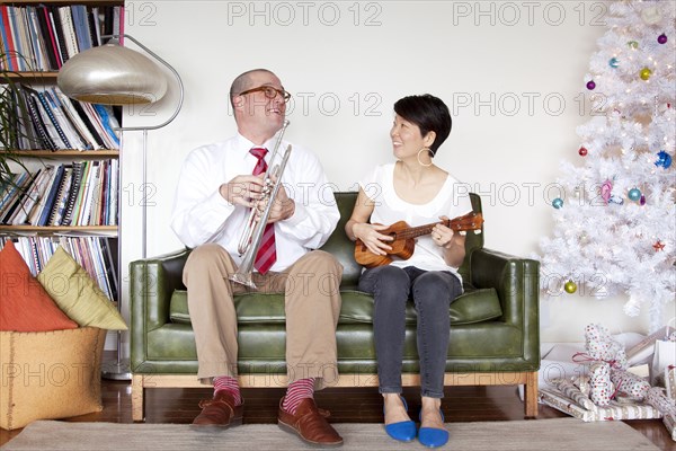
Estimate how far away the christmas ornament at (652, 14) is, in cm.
305.1
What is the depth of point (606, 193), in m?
3.168
